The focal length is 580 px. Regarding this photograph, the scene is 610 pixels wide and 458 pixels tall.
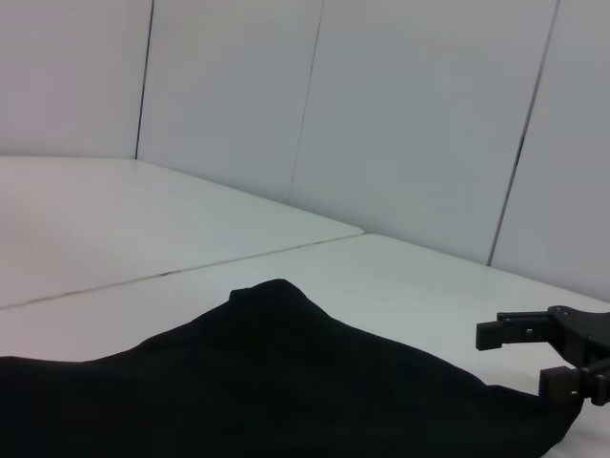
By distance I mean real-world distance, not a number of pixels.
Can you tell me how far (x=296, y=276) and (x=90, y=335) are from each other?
0.269m

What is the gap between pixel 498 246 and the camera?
0.857 meters

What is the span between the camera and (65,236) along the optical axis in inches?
24.60

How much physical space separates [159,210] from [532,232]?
52.8cm

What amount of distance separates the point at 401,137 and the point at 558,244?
0.274 meters

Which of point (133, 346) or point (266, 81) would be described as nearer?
point (133, 346)

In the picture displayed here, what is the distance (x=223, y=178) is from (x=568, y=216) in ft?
1.918

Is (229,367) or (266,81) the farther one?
(266,81)

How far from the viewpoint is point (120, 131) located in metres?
1.107

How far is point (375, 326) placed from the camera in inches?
20.95

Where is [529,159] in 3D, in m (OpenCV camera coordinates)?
(0.323, -0.101, 0.821)

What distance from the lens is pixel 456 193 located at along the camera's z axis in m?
0.877

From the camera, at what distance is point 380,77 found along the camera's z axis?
35.74 inches

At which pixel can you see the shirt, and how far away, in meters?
(239, 383), 0.371 meters

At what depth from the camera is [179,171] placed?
1128 millimetres

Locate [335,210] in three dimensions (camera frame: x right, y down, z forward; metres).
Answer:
(0.063, -0.036, 0.977)

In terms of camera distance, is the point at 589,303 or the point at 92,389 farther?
the point at 589,303

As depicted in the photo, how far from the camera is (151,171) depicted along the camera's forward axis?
1.098m
